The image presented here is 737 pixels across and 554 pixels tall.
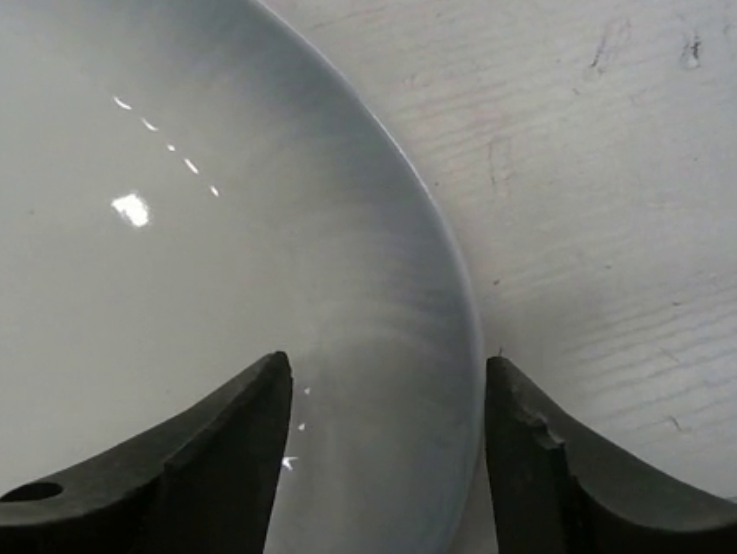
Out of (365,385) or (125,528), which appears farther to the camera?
(365,385)

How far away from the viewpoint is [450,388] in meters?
0.164

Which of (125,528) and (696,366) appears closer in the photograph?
(125,528)

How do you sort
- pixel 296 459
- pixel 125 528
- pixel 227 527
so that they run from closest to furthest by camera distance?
pixel 125 528
pixel 227 527
pixel 296 459

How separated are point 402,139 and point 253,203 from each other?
0.040m

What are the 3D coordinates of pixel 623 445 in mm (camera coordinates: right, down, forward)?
(61, 41, 158)

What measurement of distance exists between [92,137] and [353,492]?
0.110m

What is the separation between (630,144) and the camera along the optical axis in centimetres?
15.5

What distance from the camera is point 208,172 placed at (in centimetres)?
17.0

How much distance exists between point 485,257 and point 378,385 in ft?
0.135

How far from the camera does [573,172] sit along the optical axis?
0.517 ft

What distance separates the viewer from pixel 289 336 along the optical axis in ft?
0.563

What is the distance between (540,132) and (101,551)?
132mm

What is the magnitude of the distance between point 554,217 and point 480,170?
21 millimetres

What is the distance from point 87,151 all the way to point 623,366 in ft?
0.463

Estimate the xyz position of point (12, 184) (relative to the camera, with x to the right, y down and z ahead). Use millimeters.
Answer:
(-89, -23, 176)

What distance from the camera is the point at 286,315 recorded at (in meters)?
0.171

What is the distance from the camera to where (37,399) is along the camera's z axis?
178mm

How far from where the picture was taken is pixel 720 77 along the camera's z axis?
151mm

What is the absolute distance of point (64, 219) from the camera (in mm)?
174

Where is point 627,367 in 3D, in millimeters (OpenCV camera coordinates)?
(62, 22, 157)

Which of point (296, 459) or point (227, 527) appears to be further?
point (296, 459)

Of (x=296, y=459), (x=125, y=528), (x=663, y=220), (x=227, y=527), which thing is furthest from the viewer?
(x=296, y=459)
